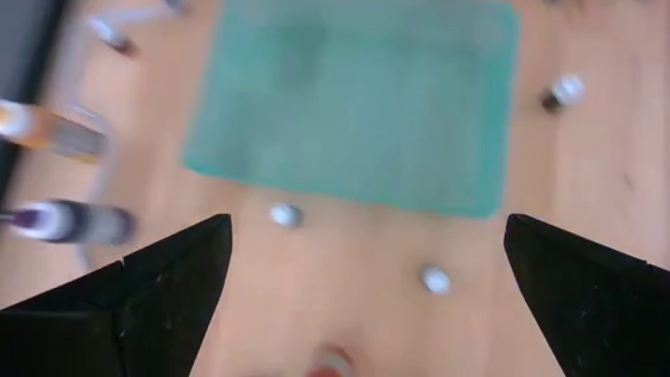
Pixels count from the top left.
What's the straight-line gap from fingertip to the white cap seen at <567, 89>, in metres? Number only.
0.301
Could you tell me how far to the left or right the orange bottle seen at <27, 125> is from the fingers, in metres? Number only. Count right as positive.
-0.259
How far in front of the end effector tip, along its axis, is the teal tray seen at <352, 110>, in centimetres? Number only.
27.7
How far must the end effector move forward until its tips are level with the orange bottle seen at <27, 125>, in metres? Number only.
0.202
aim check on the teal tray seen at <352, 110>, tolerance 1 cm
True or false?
False
